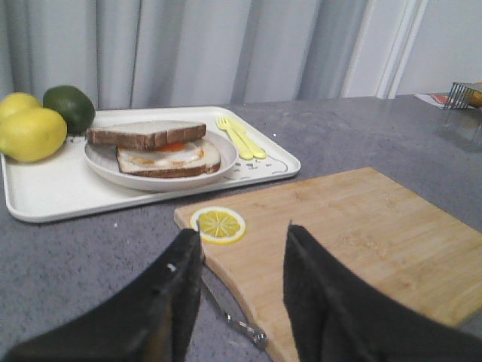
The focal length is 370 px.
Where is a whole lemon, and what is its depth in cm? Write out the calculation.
Position in the image: (34, 132)
Endpoints: (33, 108), (33, 161)
Size in pixels = 161 - 108 = 53 px
Actual size ≈ 6.5 cm
Distance from the camera = focal length × actual size / size in pixels = 370 × 6.5 / 53 = 45.4 cm
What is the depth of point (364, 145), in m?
0.69
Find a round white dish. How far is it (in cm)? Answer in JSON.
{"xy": [101, 158], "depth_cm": 46.4}
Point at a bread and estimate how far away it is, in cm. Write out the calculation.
Position in the image: (149, 135)
Endpoints: (87, 140), (205, 130)
Size in pixels = √((205 - 87)² + (140 - 130)²) = 118 px
Actual size ≈ 14.9 cm
Distance from the camera = focal length × actual size / size in pixels = 370 × 14.9 / 118 = 46.7 cm
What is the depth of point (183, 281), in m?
0.09
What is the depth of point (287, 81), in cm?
88.2
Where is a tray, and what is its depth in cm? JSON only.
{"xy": [41, 195], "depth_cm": 40.4}
